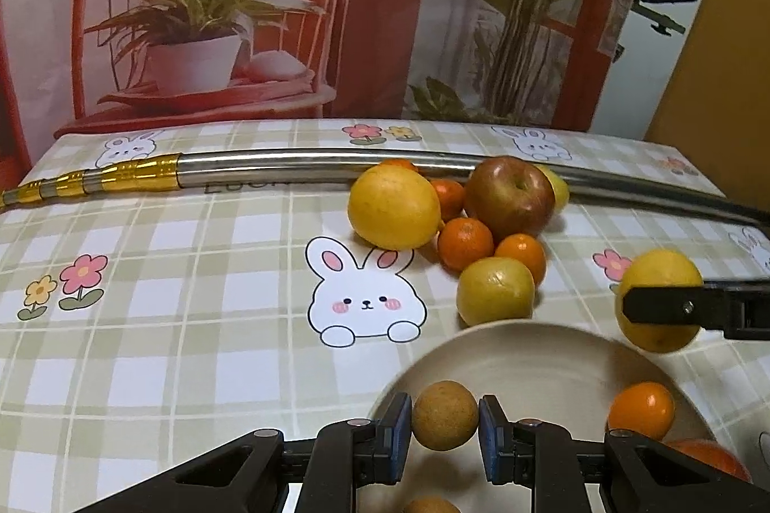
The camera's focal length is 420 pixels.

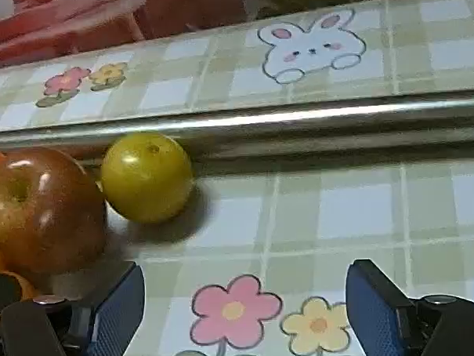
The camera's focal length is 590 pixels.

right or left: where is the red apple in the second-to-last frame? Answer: right
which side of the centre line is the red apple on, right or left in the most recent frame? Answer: left
